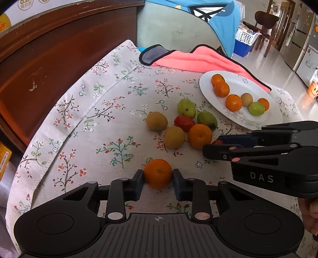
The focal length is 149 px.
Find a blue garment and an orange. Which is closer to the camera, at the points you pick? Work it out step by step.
Blue garment: pixel (222, 29), depth: about 32.0 cm
Orange: pixel (157, 173), depth: about 13.9 cm
Comparison: 13.9 < 32.0
Closer: orange
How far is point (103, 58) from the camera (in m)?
0.28
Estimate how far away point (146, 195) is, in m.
0.16
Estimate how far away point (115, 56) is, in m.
0.30
